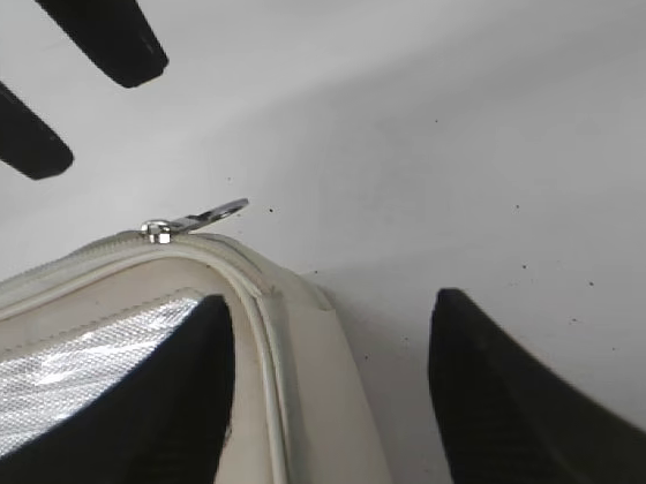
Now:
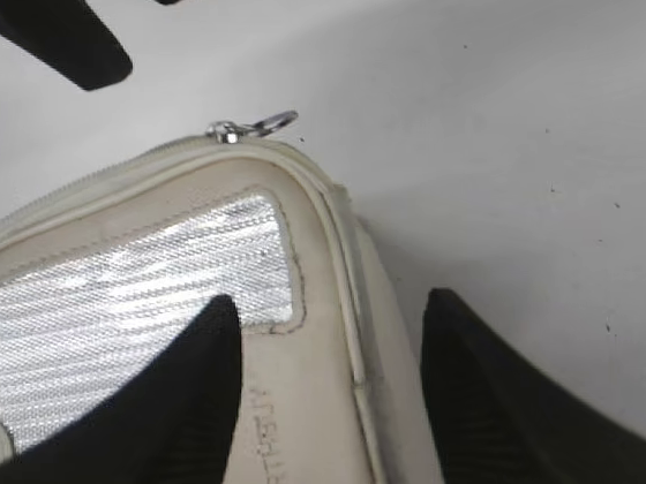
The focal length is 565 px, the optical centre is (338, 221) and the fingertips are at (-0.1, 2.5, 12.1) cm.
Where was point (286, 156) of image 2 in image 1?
[220, 257]
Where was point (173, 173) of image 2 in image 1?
[102, 273]
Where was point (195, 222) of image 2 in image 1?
[125, 325]
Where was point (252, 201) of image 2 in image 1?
[183, 304]
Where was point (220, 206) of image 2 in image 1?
[151, 309]
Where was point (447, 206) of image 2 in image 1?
[415, 282]
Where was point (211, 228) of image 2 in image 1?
[141, 332]
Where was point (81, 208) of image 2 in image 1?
[6, 309]
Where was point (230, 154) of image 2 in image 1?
[162, 255]
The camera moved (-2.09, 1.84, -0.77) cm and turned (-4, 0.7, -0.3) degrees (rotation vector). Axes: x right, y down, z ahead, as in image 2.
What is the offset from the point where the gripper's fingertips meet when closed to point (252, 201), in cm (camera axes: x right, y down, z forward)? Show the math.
Match in image 1: (183, 304)
Lens distortion: small
With the camera's turn undone = (183, 304) rotated by (4, -0.7, 0.3) degrees = (176, 263)
Shift in x = 176 - 252 = -76 px
Pixels from centre = 176 - 338 = -162 px
Depth = (focal length * move right - pixels from centre * move ahead) / shift = (565 * (-2.09) - (-162) * (-0.77)) / (-76) = (-1180.85 - 124.74) / (-76) = -1305.59 / (-76) = 17.2 cm
Right of the camera = (x - centre x) * depth / focal length = (252 - 338) * 17.2 / 565 = -2.6 cm
Down from the camera = (y - centre y) * depth / focal length = (201 - 221) * 17.2 / 565 = -0.6 cm
Offset = (right, down, depth) - fingertips = (-2.6, -0.6, 17.2) - (-0.1, 2.5, 12.1) = (-2.5, -3.1, 5.1) cm
Would closing now pinch that exact spot? no
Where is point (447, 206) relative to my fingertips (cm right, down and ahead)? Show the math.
Match in image 1: (415, 282)
Lens distortion: small
With the camera's turn undone = (415, 282) rotated by (4, -0.7, 0.3) degrees = (407, 243)
Shift in x = 407 - 447 = -40 px
Pixels from centre = 407 - 338 = 69 px
Depth = (focal length * move right - pixels from centre * move ahead) / shift = (565 * (-2.09) - 69 * (-0.77)) / (-40) = (-1180.85 - (-53.13)) / (-40) = -1127.72 / (-40) = 28.2 cm
Right of the camera = (x - centre x) * depth / focal length = (447 - 338) * 28.2 / 565 = 5.4 cm
Down from the camera = (y - centre y) * depth / focal length = (206 - 221) * 28.2 / 565 = -0.7 cm
Offset = (right, down, depth) - fingertips = (5.4, -0.7, 28.2) - (-0.1, 2.5, 12.1) = (5.5, -3.2, 16.1) cm
Would closing now pinch that exact spot? no
